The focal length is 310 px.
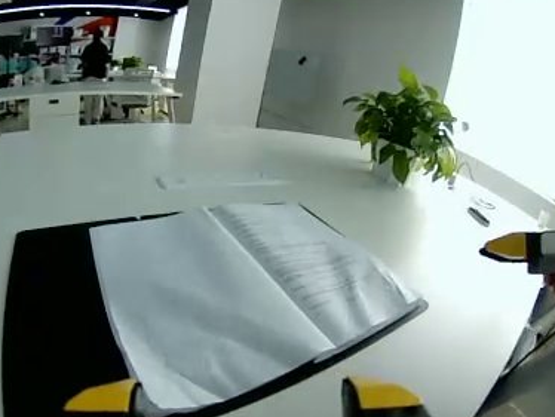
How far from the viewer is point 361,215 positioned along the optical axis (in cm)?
63.8

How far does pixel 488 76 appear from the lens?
1.954 metres

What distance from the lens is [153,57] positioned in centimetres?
606.5

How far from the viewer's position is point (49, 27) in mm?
3203

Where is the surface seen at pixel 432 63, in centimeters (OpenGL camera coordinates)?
(139.7, 131.2, -232.7)

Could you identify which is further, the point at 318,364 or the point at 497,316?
the point at 497,316

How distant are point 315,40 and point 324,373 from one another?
3.797 m

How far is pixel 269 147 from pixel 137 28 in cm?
666.5

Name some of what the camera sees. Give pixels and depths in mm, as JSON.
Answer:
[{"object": "folder", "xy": [48, 315], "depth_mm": 227}, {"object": "potted plant", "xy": [405, 129], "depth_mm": 870}]

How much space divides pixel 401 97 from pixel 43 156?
1.025m

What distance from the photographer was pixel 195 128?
107.4 centimetres

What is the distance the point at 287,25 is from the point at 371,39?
1404 mm

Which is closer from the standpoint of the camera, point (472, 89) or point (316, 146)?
point (316, 146)

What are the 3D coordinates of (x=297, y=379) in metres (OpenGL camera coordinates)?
(0.021, -0.149, -0.246)

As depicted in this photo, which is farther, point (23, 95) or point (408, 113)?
point (23, 95)

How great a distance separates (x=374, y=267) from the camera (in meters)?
0.429

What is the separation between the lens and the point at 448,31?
214.0 cm

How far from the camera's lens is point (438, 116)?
865mm
